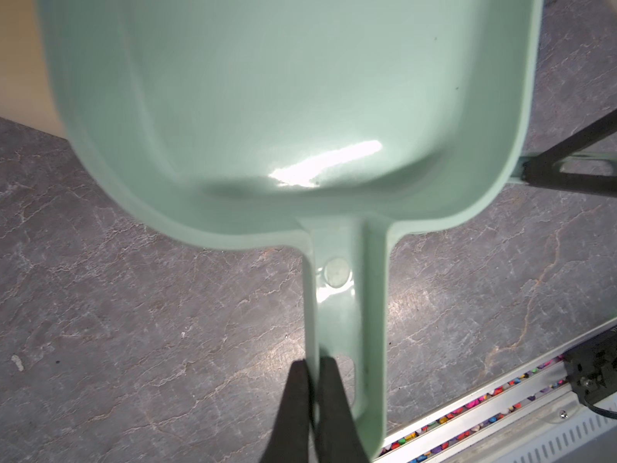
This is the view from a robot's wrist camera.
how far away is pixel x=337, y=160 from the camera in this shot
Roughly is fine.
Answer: About 103 mm
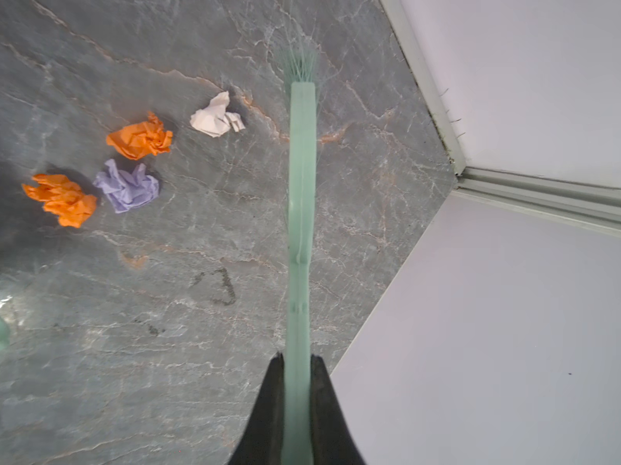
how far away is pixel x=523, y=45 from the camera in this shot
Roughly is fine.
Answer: About 253 mm
